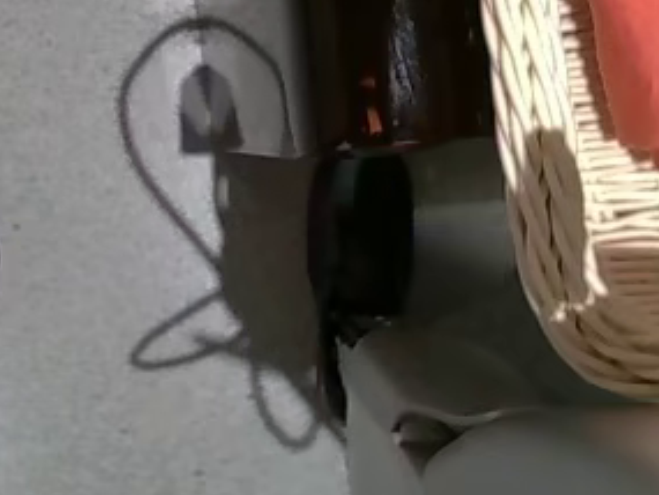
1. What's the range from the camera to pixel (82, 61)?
601mm.
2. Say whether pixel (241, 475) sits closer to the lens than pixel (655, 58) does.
Nope.
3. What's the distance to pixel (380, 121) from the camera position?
263mm.
